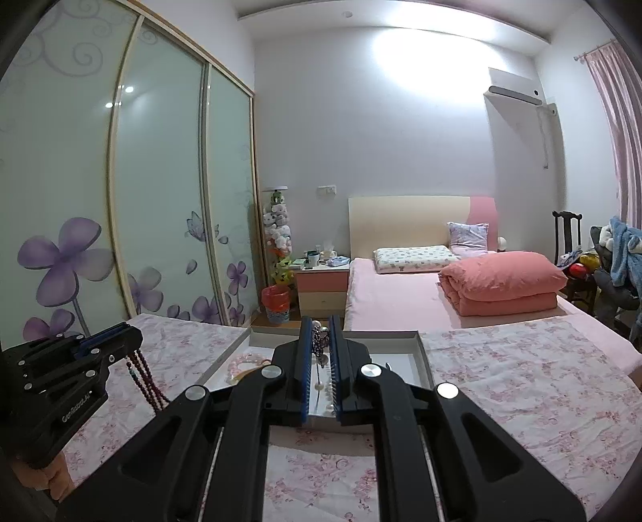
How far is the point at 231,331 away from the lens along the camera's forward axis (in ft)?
1.72

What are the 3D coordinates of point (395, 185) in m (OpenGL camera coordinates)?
(0.676, 0.686, -2.111)

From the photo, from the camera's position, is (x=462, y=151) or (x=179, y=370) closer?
(x=179, y=370)

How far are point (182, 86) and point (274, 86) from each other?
124.5 cm

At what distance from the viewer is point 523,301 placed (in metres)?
0.93

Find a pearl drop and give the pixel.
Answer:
[320, 386]

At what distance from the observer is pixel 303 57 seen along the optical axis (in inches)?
76.73

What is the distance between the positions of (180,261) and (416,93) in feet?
8.06

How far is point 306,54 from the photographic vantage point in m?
1.94

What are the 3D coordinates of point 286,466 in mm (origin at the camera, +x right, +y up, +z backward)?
(-37, -222, -197)

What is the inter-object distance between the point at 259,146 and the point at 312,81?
0.87 m

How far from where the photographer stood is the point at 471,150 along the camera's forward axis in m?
1.90

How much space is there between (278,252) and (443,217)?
1534 mm

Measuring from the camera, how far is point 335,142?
6.936 feet

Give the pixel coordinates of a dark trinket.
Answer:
(320,341)

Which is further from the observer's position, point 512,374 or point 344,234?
point 344,234

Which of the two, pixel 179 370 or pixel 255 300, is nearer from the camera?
pixel 179 370

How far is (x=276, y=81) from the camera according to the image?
2053 millimetres

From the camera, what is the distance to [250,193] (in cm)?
218.4
